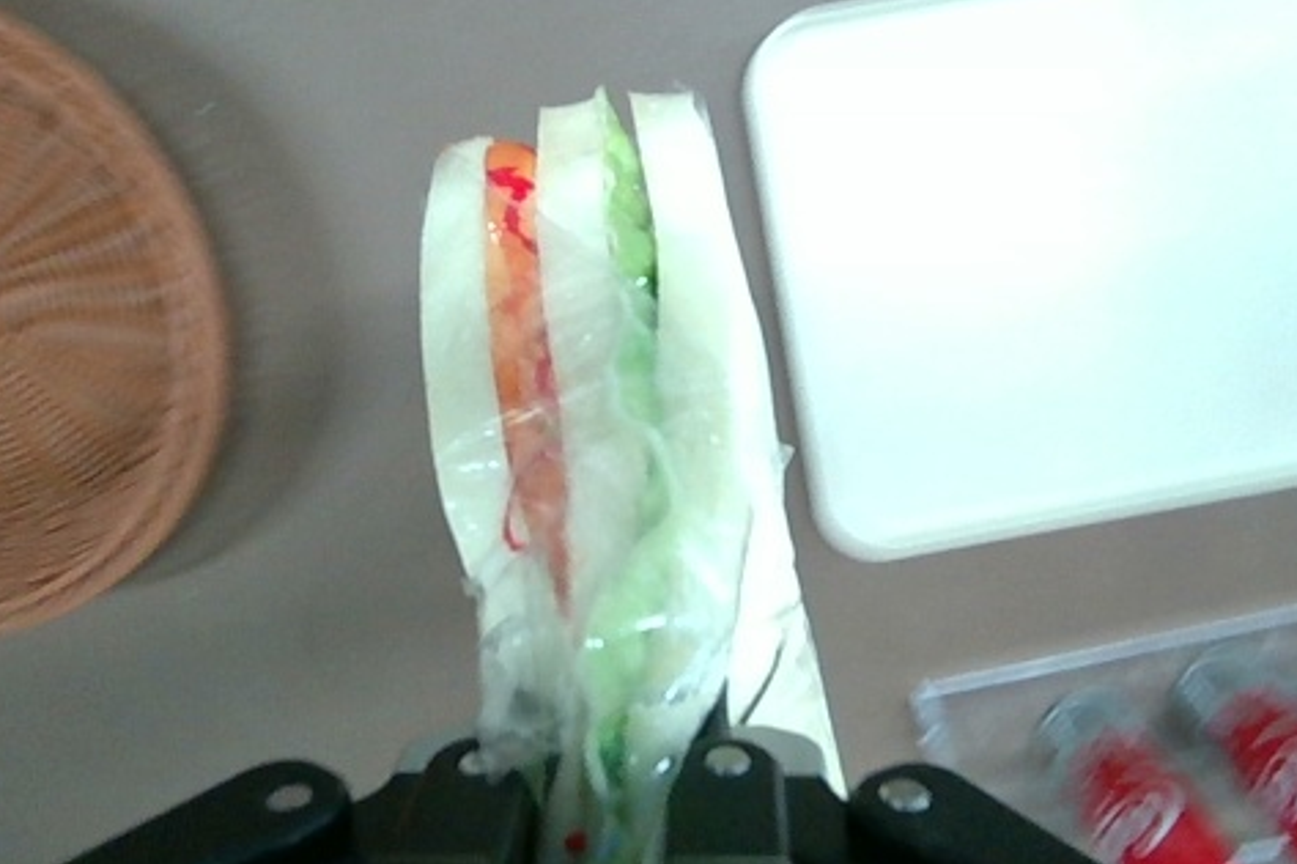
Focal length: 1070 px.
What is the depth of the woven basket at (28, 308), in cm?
47.6
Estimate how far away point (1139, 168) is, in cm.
50.2
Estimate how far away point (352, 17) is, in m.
0.483
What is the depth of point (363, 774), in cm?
56.9
